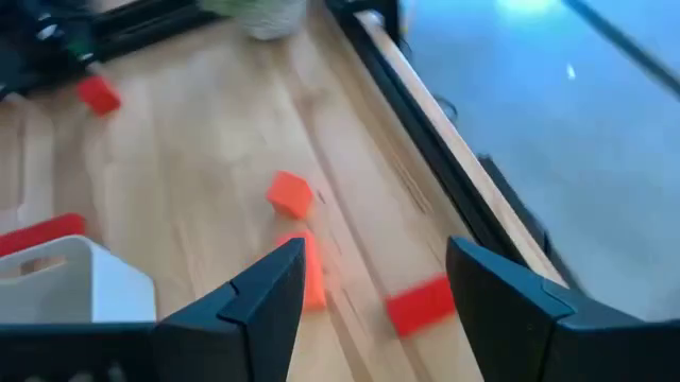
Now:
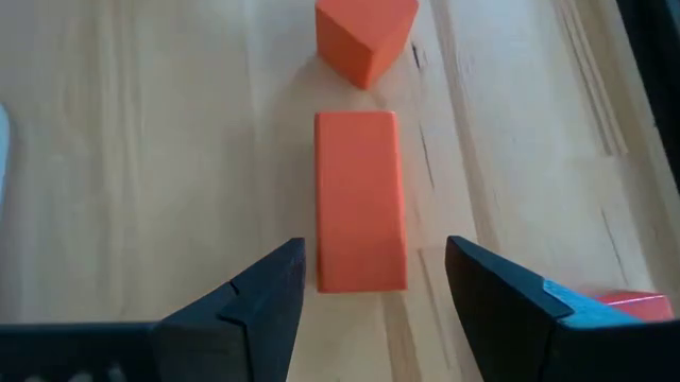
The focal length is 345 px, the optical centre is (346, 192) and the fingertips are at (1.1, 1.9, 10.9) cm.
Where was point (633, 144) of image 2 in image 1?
[435, 204]
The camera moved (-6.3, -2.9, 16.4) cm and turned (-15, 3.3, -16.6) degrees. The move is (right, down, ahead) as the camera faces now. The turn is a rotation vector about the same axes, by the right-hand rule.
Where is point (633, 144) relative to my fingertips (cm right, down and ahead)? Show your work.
Match in image 1: (435, 204)
Lens distortion: small
Without the rotation = (435, 204) rotated by (15, -3.3, 16.6) degrees = (421, 137)
Parallax in x = 421 − 633 = -212 px
Pixels from centre = 421 − 346 = 75 px
Depth = (focal length × move right − pixels from centre × move ahead) / parallax = (345 × (-6.3) − 75 × 16.4) / (-212) = (-2173.5 − 1230) / (-212) = -3403.5 / (-212) = 16.1 cm
Right of the camera ≈ 13.6 cm
Down from the camera ≈ -2.2 cm
Offset = (right, down, depth) − fingertips = (13.6, -2.2, 16.1) − (1.1, 1.9, 10.9) = (12.5, -4.1, 5.2) cm
Between the fingers? no
